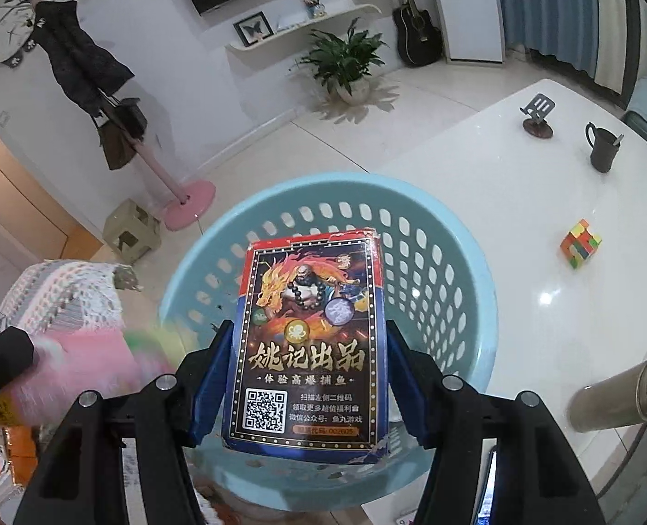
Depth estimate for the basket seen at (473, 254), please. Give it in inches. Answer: 6.5
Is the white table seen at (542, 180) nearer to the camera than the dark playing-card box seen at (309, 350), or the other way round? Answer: dark playing-card box
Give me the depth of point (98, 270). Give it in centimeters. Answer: 19.0
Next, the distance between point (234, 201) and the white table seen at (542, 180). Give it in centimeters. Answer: 129.2
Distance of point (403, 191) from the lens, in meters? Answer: 0.213
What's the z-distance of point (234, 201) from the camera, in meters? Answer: 1.357
